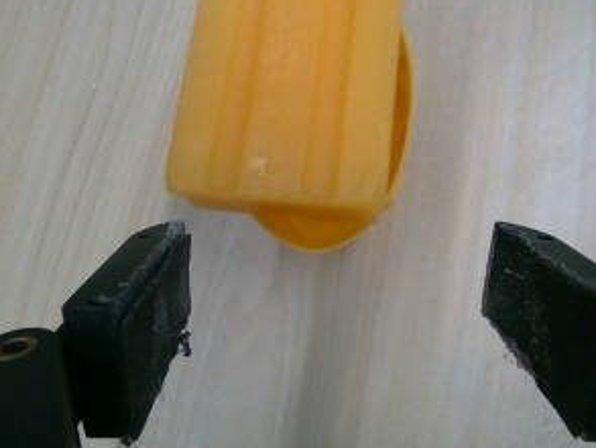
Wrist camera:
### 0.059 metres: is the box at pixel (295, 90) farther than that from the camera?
yes

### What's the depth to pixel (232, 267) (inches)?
8.6 inches

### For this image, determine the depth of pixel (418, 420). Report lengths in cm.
19.1 centimetres

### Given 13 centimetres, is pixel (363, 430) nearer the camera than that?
no

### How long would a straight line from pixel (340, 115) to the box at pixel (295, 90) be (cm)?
1.6 centimetres

